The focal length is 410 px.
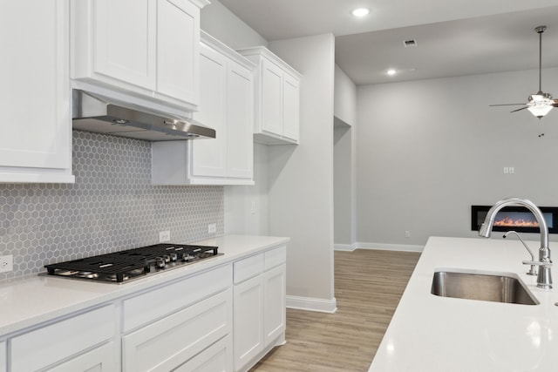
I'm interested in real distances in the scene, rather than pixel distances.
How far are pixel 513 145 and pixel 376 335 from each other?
502 centimetres

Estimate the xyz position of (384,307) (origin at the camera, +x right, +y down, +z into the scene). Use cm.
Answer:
(115, 132, 446)

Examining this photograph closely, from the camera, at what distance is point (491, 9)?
359 centimetres

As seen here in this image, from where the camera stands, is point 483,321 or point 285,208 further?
point 285,208

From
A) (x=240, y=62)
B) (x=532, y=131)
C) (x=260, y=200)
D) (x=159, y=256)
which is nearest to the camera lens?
(x=159, y=256)

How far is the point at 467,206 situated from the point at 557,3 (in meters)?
4.33

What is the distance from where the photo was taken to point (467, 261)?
2328 millimetres

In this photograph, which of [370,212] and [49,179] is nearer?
[49,179]

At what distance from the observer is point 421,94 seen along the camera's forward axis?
759cm

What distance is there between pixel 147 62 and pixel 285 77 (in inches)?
80.2

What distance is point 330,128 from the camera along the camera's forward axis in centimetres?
430

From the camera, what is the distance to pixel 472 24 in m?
4.78

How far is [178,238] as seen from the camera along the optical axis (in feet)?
9.79

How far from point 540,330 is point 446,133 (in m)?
6.77

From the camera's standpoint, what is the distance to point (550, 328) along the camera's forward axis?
48.6 inches

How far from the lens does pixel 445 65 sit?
6574 millimetres

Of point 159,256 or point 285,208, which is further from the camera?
point 285,208

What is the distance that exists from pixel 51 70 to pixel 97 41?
0.25 meters

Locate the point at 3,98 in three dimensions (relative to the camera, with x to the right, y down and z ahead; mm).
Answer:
(-988, -316, 1471)

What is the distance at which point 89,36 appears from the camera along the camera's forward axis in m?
1.77

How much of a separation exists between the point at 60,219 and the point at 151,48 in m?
0.99

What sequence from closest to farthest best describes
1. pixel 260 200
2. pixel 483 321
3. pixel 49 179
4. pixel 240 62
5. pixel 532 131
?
pixel 483 321, pixel 49 179, pixel 240 62, pixel 260 200, pixel 532 131

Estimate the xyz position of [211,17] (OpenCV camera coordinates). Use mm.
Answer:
(-565, -1407, 3424)
